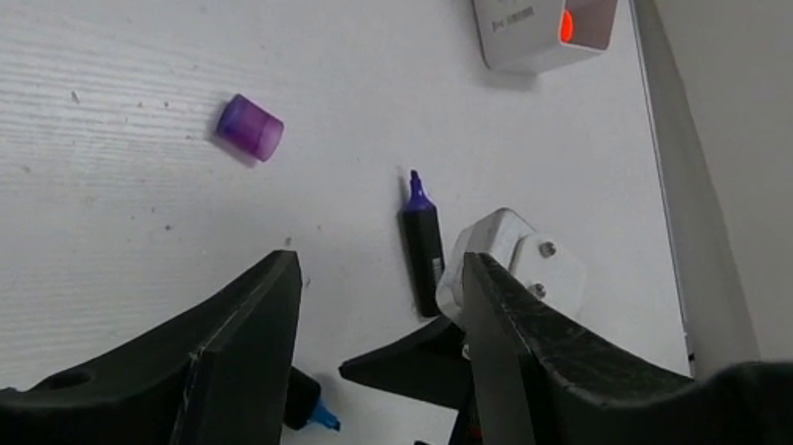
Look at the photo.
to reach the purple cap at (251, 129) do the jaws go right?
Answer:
nope
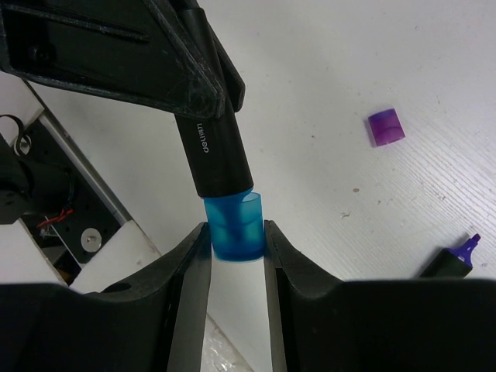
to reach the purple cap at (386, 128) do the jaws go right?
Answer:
yep
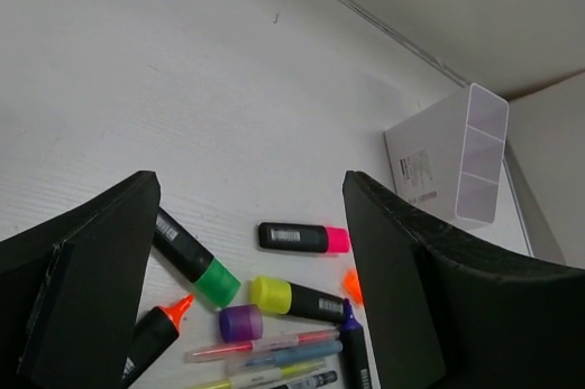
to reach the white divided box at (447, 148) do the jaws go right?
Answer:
yep
